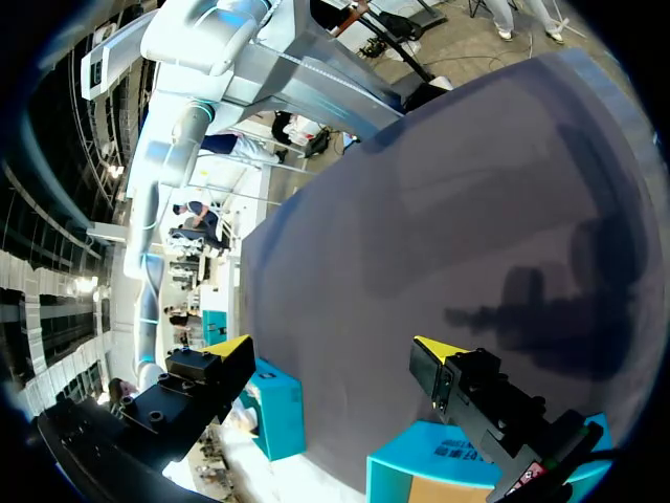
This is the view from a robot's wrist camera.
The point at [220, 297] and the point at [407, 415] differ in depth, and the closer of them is the point at [407, 415].
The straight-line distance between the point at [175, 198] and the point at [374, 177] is 394.9 centimetres.
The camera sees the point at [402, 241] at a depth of 41.0 centimetres.
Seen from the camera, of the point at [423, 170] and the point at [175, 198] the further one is the point at [175, 198].
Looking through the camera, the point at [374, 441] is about 36.8 centimetres away.
